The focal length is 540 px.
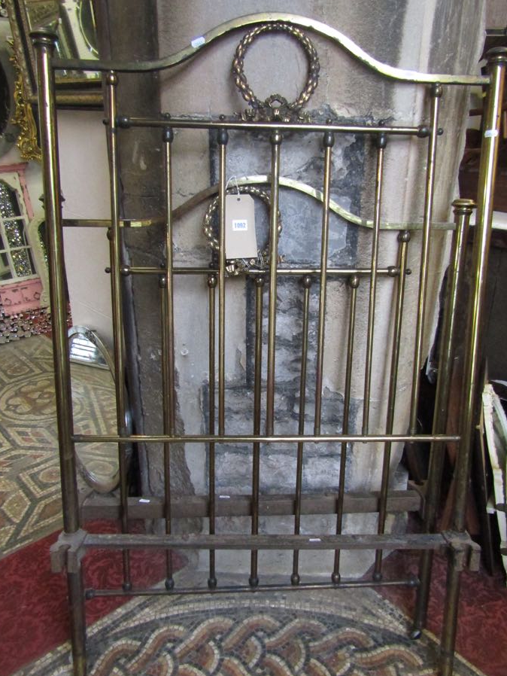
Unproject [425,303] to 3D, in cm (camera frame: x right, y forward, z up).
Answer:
(42, 130, 8)

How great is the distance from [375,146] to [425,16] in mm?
268

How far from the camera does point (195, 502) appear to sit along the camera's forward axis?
1320mm

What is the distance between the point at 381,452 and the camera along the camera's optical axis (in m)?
1.43

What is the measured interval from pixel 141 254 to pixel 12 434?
4.54 feet

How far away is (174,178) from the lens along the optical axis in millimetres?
1242

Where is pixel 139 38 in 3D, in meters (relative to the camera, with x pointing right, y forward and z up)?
(-0.25, 1.20, 0.66)

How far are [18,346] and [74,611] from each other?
248cm

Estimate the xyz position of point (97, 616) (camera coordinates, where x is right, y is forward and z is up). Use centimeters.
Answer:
(-40, 139, -72)

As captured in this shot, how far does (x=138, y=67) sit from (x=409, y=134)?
55 cm

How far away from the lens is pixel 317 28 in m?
1.04

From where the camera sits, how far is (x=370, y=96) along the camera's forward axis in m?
1.17

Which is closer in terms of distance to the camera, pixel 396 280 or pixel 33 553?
pixel 396 280

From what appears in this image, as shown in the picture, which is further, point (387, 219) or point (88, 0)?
point (88, 0)

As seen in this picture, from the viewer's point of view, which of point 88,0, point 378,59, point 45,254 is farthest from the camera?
point 45,254

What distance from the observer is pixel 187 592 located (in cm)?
126

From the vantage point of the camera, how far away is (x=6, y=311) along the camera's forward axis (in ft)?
11.2

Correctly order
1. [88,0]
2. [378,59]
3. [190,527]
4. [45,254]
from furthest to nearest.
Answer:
[45,254] > [88,0] > [190,527] > [378,59]

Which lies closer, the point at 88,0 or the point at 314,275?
the point at 314,275

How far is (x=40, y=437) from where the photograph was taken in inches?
91.0

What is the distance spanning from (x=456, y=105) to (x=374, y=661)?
4.28ft

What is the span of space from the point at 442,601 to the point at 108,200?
64.0 inches

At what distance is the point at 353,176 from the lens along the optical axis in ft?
4.01
